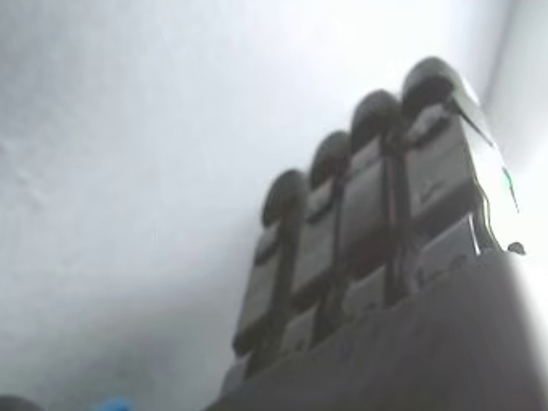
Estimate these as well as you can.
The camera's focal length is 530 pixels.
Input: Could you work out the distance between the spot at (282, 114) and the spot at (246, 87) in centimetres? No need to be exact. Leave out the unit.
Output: 4
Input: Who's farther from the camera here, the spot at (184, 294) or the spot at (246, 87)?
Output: spot at (184, 294)
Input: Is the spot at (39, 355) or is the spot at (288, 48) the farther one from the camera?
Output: spot at (39, 355)
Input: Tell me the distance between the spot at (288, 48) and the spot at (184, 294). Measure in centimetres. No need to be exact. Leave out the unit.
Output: 21
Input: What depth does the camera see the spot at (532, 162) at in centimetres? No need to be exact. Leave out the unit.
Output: 52
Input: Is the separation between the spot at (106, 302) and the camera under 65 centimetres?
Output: Yes.
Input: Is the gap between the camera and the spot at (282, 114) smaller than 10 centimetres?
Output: No.
